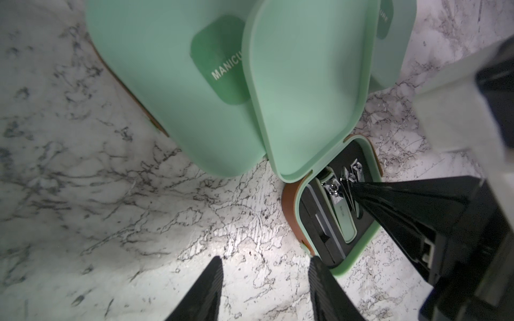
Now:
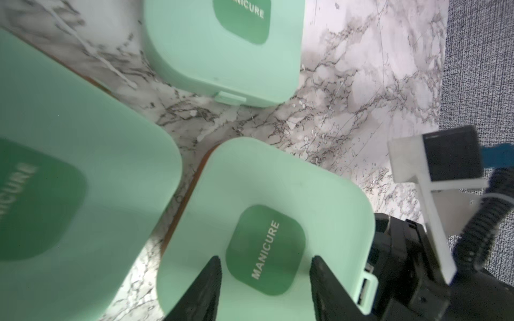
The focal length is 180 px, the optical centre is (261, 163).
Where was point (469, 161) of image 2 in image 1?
moved
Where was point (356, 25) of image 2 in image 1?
[436, 64]
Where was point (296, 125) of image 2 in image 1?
[377, 122]
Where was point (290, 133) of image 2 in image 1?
[371, 126]
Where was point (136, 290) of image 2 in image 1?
[241, 189]
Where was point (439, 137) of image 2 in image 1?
moved
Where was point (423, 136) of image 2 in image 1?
moved
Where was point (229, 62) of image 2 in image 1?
hidden
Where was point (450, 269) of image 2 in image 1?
out of view
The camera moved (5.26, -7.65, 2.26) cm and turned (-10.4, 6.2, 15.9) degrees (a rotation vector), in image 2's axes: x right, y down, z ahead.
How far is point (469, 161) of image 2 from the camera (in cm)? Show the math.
Same point in image 1: it moved, so can't triangulate
Estimated depth: about 9.8 cm
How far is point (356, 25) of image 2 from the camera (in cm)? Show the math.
Same point in image 1: (436, 64)
Lens distortion: small, but non-square pixels can throw off triangulation
Estimated depth: about 22.2 cm
